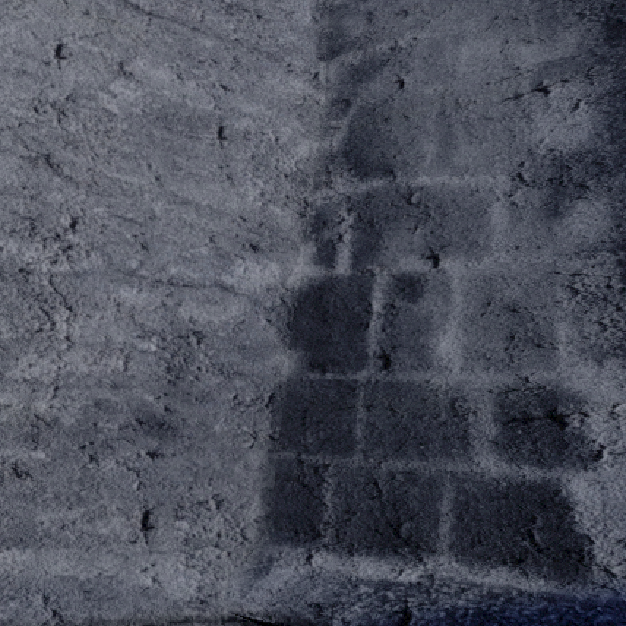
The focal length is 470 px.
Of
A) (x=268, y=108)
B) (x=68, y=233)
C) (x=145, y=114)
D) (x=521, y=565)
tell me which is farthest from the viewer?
(x=268, y=108)

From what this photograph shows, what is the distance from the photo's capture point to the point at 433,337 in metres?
1.75

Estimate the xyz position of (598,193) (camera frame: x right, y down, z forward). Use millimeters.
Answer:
(1047, -430, 1658)

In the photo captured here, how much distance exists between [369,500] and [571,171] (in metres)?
1.45

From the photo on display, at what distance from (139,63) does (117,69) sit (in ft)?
0.32

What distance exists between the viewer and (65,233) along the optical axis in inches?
73.9

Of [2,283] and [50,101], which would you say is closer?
[2,283]

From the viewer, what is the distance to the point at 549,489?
1.41m

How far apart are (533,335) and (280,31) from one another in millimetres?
1917

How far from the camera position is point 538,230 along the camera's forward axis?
5.61 feet

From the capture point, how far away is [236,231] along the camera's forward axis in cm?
209

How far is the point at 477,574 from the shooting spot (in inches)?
55.1

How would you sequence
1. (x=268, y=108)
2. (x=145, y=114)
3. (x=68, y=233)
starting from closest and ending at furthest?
(x=68, y=233) < (x=145, y=114) < (x=268, y=108)

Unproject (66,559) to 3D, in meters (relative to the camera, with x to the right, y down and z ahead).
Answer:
(-0.82, 0.83, 1.58)

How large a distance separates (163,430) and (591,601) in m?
1.53

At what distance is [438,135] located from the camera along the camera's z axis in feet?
6.73

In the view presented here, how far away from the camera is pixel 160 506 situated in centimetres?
171

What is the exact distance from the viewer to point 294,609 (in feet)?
4.91

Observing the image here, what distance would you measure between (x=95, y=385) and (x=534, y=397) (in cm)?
156

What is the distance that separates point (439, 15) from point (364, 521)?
2251mm

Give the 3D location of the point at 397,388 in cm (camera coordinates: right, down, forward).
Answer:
(33, 29, 175)

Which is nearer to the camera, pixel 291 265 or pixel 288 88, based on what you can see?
pixel 291 265

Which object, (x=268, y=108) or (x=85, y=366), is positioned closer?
(x=85, y=366)
